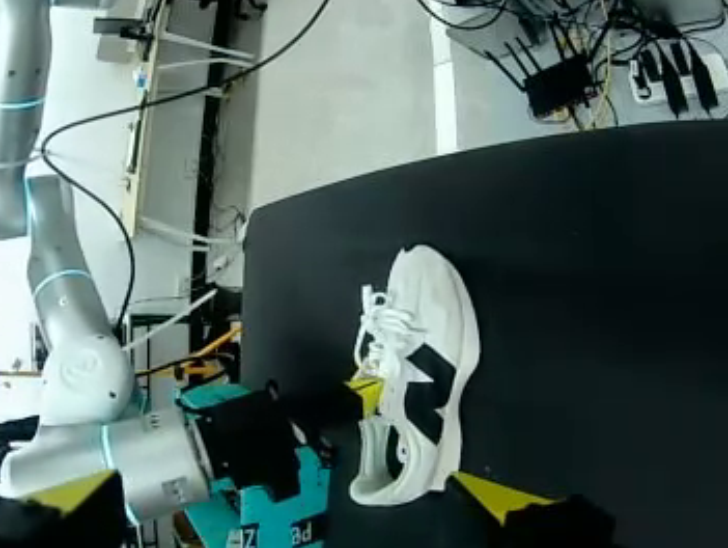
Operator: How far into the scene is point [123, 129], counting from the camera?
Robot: 9.6 feet.
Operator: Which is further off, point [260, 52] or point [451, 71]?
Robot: I think point [260, 52].
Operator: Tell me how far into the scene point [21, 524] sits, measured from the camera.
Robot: I'd say 0.2 feet.
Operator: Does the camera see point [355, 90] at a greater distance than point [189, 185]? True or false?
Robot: False.
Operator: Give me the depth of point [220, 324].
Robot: About 9.7 feet.
